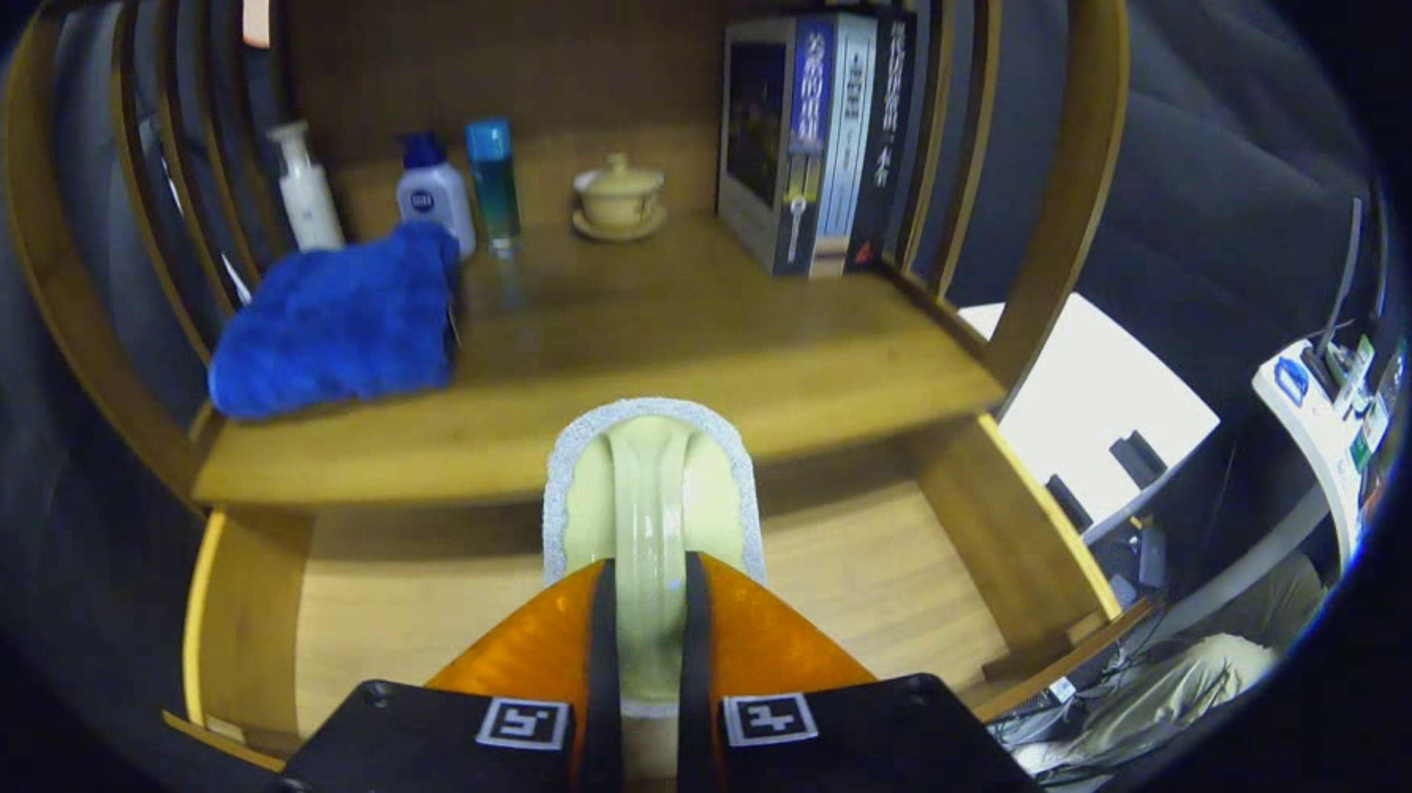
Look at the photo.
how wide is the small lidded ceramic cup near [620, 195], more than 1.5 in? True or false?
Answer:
True.
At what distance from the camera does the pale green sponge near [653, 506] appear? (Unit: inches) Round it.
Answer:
It's 5 in away.
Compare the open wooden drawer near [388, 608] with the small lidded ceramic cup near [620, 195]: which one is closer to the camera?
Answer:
Pretty sure it's the open wooden drawer.
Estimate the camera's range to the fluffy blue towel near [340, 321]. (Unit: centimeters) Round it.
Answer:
Estimated at 27 cm.
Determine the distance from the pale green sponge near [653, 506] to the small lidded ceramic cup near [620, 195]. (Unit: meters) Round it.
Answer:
Roughly 0.35 m.
